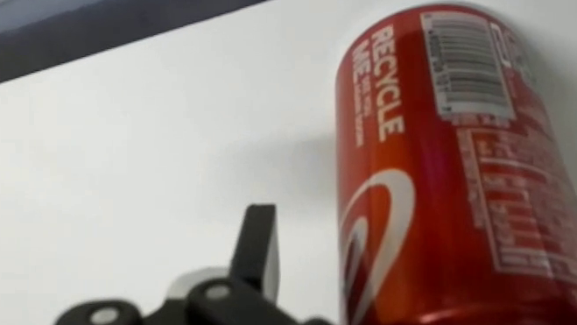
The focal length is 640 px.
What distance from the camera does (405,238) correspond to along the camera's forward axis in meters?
0.126

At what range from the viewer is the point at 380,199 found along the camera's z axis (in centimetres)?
13.7

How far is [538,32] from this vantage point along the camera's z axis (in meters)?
0.176

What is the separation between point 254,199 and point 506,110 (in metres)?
0.109

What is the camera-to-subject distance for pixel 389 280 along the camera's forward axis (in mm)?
124

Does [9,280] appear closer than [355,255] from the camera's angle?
No

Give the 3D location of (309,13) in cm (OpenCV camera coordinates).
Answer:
(0.6, -4.1, 17.5)

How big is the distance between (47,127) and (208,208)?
0.061 m

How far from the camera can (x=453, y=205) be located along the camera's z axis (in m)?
0.126

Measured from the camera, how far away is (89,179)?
227mm

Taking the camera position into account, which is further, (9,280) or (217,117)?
(9,280)

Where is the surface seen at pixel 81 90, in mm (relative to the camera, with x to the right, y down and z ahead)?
(-63, -22, 199)

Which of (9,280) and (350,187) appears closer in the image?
(350,187)

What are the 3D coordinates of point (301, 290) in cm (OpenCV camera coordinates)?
(0.6, 5.4, 27.2)

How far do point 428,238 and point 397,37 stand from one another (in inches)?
2.47

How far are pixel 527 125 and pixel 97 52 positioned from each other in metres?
0.121

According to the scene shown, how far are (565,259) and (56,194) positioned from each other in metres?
0.177

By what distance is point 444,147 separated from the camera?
0.136 meters

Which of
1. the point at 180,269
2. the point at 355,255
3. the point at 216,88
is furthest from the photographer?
the point at 180,269

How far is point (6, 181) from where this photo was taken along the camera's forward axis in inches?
9.08

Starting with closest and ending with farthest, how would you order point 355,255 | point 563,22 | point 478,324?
point 478,324, point 355,255, point 563,22

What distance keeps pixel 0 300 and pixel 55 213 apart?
0.073 meters

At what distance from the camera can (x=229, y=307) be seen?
0.110 metres
